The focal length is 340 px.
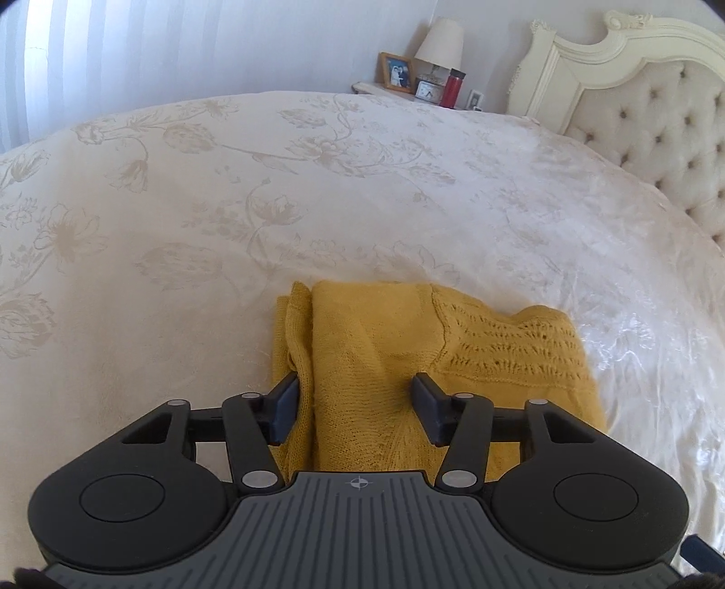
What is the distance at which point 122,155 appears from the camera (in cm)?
23.3

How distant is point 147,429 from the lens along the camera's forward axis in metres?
0.075

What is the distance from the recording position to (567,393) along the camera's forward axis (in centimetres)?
15.6

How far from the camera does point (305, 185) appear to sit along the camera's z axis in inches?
11.90

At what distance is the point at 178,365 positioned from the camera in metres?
0.153

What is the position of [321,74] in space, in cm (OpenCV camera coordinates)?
(-14.2, -87.4, 107.0)

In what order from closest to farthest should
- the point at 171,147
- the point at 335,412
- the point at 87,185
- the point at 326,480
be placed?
the point at 326,480
the point at 335,412
the point at 87,185
the point at 171,147

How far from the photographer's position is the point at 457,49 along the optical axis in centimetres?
105.8

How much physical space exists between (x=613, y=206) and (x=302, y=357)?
831mm

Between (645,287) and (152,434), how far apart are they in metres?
0.607

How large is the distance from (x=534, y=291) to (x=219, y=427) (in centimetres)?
27.2

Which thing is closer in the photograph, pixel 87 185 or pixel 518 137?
pixel 87 185

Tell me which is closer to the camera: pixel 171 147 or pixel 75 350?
pixel 75 350

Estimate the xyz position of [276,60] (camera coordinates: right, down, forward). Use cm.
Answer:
(-28.3, -83.8, 91.7)

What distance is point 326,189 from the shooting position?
305 millimetres

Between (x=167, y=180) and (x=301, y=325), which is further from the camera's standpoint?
(x=167, y=180)

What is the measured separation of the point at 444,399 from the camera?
10.6cm

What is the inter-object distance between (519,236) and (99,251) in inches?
15.44

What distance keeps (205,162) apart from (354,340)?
240 millimetres

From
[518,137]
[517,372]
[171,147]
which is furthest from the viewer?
[518,137]

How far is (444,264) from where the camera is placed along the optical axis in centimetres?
26.5

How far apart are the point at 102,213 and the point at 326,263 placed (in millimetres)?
182

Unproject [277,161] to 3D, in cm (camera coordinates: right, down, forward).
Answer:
(-8.3, -14.5, 31.6)
